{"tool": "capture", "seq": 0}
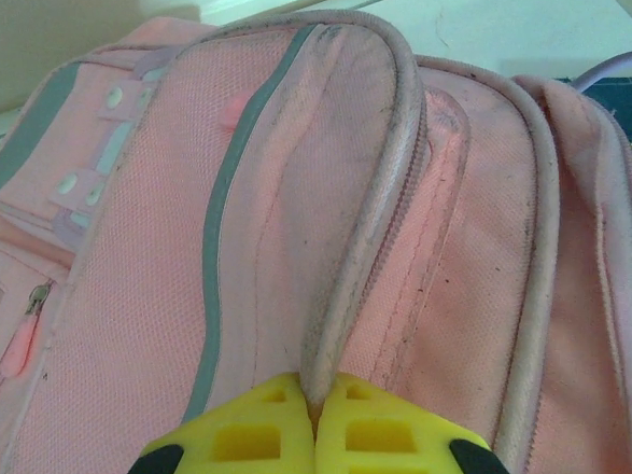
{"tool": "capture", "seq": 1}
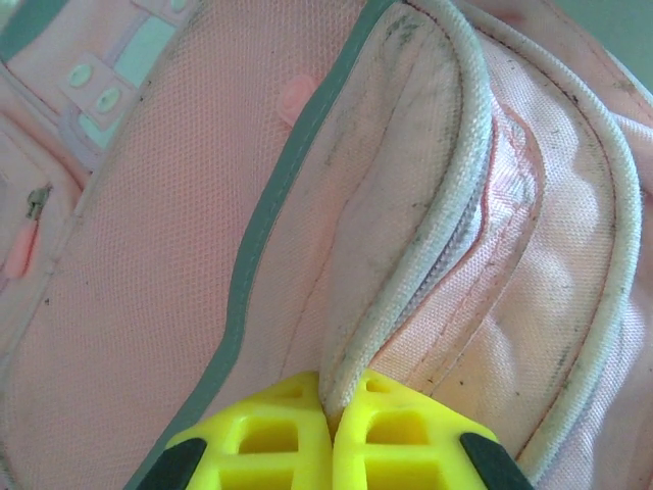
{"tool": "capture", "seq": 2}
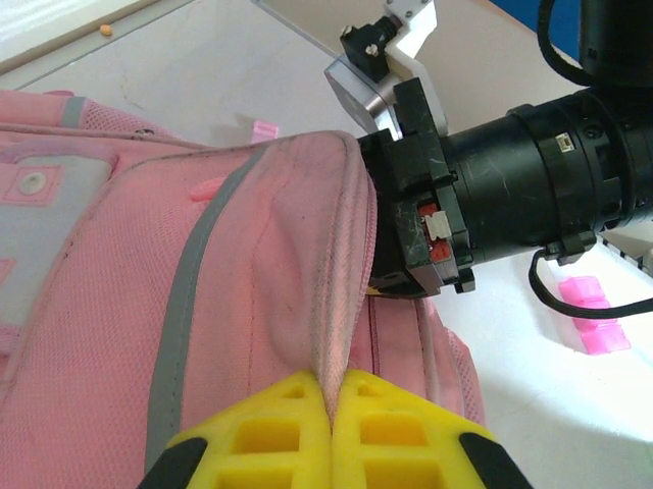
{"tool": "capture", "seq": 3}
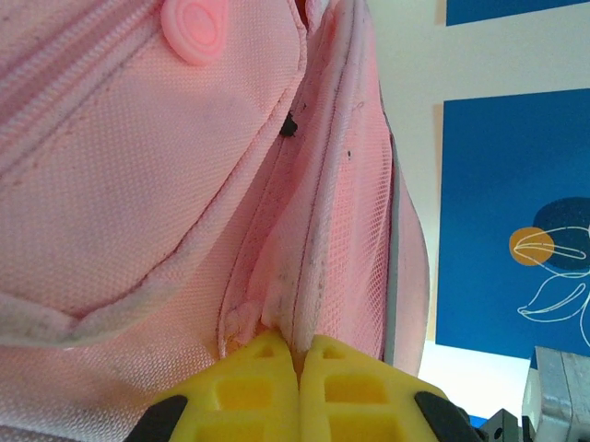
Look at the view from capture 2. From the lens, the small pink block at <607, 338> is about 42.7 cm away.
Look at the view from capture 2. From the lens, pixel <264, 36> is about 50.9 cm away.
